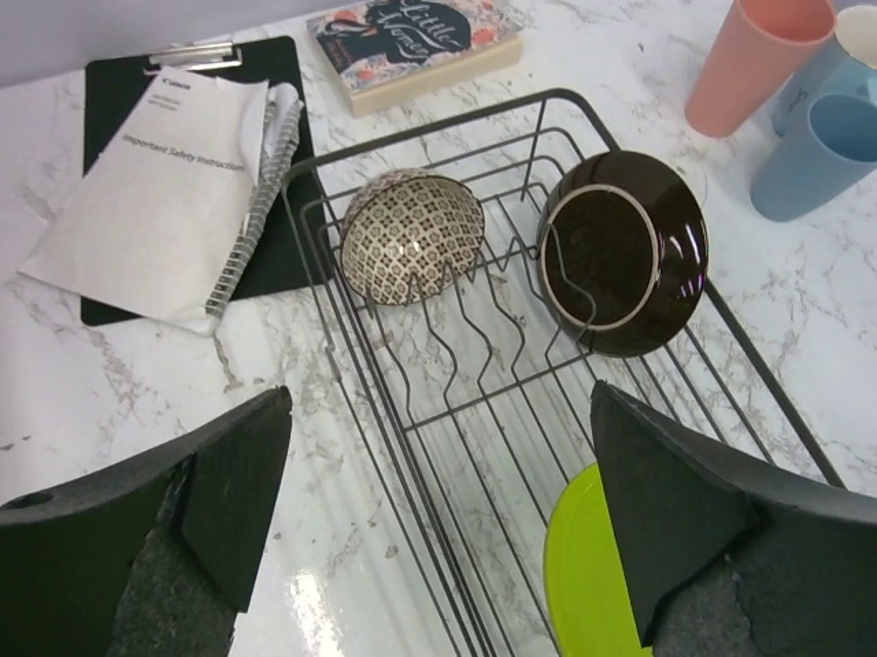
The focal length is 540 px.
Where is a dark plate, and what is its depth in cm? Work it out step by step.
Position in the image: (625, 218)
Endpoints: (620, 356), (626, 152)
Span in pixels = √((626 − 620)² + (356 − 152)²) = 204 px
Actual span ≈ 15.1 cm
Depth = focal length × actual span ÷ span in pixels = 540 × 15.1 ÷ 204 = 40.0 cm
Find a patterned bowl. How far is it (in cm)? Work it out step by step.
Position in the image: (415, 232)
Endpoints: (343, 237), (483, 237)
Span in pixels = 483 − 343 = 140 px
Actual span ≈ 10.9 cm
Depth = focal length × actual span ÷ span in pixels = 540 × 10.9 ÷ 140 = 42.0 cm
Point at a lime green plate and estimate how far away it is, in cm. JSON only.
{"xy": [585, 589], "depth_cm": 24.7}
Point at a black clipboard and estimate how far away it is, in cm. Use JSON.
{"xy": [117, 82], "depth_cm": 54.6}
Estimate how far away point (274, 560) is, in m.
0.393
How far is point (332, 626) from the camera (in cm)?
37.9
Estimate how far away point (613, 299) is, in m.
0.400
